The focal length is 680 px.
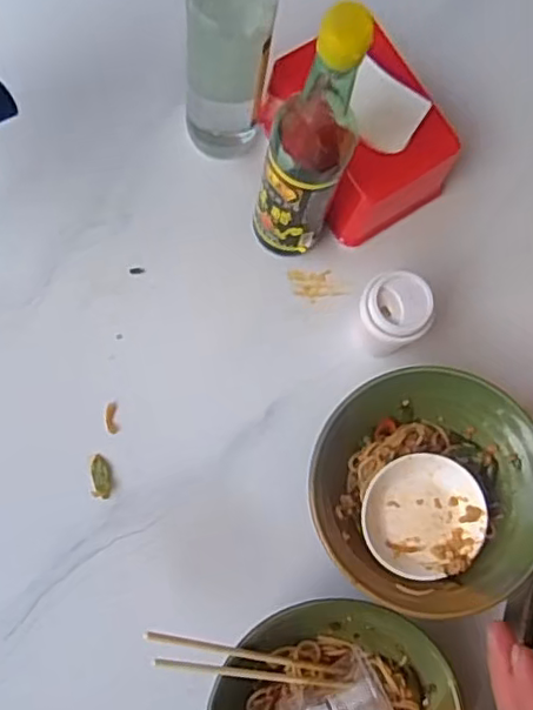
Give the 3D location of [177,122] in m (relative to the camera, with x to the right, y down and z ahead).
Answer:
(-0.083, -0.204, 0.667)

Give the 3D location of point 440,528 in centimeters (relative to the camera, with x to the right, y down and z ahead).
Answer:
(14.1, 14.4, 54.1)

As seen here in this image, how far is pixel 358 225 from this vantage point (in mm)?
636

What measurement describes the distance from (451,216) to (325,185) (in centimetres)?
18.6

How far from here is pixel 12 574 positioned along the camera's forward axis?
0.528 m

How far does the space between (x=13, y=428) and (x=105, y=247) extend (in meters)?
0.178

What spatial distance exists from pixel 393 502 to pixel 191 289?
10.12 inches

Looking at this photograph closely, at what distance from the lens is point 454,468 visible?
1.789 ft

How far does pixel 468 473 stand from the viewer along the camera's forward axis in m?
0.545

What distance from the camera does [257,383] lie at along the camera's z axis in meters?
0.602

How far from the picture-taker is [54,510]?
54.6 centimetres

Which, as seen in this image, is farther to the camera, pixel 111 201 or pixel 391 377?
pixel 111 201

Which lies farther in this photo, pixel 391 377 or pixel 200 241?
pixel 200 241

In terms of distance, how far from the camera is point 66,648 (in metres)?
0.526

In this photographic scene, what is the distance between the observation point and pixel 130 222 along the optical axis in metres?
0.630

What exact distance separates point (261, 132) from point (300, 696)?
48.4cm

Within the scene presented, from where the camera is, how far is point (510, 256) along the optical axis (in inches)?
25.35

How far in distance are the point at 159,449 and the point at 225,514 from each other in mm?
79

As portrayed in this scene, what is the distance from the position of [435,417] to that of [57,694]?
38.9 cm

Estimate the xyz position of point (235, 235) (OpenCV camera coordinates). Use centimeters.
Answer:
(-2.9, -10.0, 63.9)
